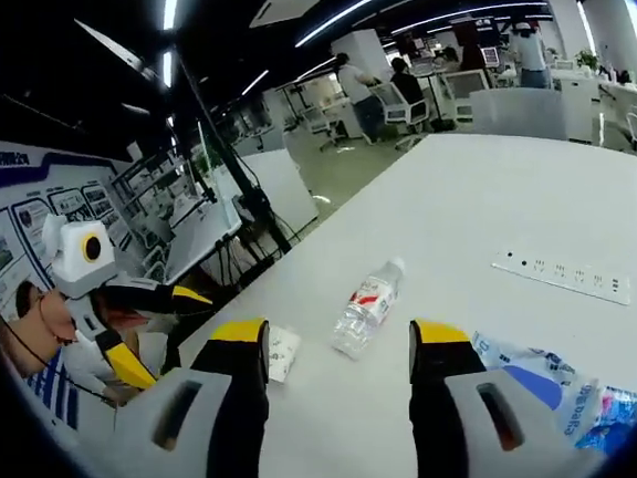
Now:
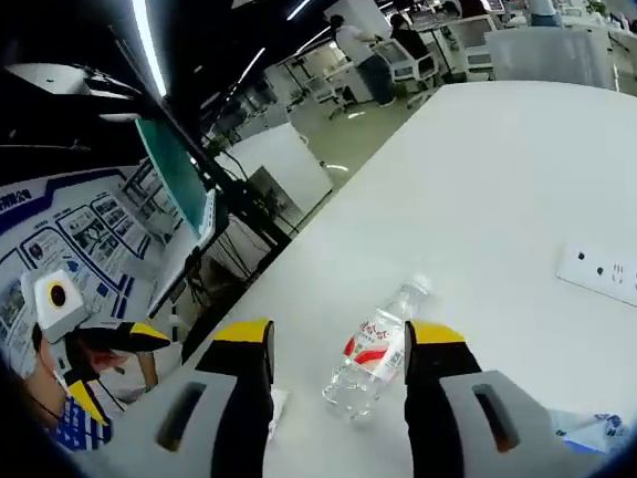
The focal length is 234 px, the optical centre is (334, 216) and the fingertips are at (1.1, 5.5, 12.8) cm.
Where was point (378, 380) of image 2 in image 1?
[373, 317]
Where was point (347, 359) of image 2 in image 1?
[353, 302]
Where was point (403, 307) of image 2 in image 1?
[387, 275]
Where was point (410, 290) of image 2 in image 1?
[392, 268]
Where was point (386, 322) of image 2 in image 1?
[376, 281]
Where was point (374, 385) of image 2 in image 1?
[370, 321]
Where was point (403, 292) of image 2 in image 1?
[386, 271]
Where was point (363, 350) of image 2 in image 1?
[362, 296]
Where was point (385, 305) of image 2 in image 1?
[374, 274]
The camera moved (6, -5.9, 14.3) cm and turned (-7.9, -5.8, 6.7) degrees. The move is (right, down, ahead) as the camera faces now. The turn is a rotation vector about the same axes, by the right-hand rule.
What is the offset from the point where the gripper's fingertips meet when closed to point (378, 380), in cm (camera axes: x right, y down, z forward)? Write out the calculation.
In image 1: (373, 317)
Lens distortion: too large to triangulate
Estimated depth ≈ 17.4 cm
Right of the camera ≈ 4.1 cm
Down from the camera ≈ 15.0 cm
From the fingertips = (right, down, depth) - fingertips = (4.1, 15.0, 17.4) - (1.1, 5.5, 12.8) = (3.0, 9.5, 4.6) cm
Is that point where the fingertips would close? no
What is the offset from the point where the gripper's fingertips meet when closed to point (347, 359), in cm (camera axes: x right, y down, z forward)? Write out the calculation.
In image 1: (353, 302)
Lens distortion: too large to triangulate
Estimated depth ≈ 19.1 cm
Right of the camera ≈ 1.2 cm
Down from the camera ≈ 13.4 cm
From the fingertips = (right, down, depth) - fingertips = (1.2, 13.4, 19.1) - (1.1, 5.5, 12.8) = (0.1, 7.9, 6.3) cm
Is that point where the fingertips would close? no
